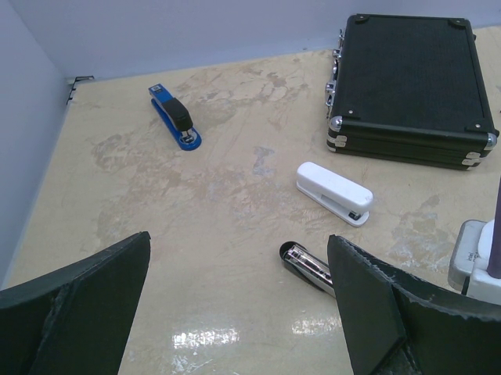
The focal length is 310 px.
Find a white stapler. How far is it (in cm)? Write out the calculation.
Location: (343, 197)
Edge pixels: (296, 172), (368, 211)
Apparent size = √((368 − 296)² + (211 − 172)²) = 82 px
Physical size ≈ 10.2 cm
Distance from the camera = focal length × physical size / apparent size = 310 × 10.2 / 82 = 38.6 cm
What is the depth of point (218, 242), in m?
0.394
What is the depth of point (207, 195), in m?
0.436
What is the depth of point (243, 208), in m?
0.419
